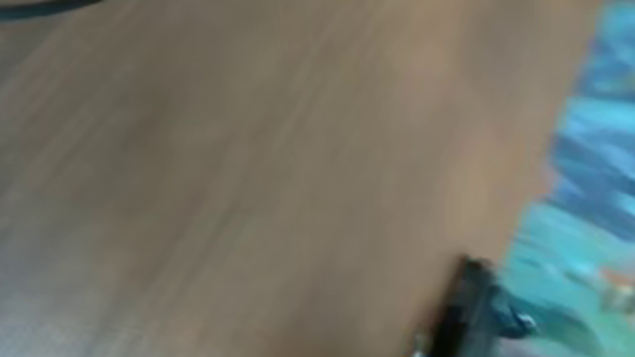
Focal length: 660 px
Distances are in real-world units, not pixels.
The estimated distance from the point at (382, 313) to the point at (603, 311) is 0.980 metres.
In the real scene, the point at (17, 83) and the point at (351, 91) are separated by 0.171 metres, point to point.
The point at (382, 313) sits 0.379 metres from the camera.
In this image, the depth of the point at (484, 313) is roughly 0.435 metres.
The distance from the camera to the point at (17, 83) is 0.217 metres.
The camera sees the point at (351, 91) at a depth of 0.346 metres.
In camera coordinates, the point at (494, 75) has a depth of 0.475 metres.
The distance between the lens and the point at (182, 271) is 0.270 metres.
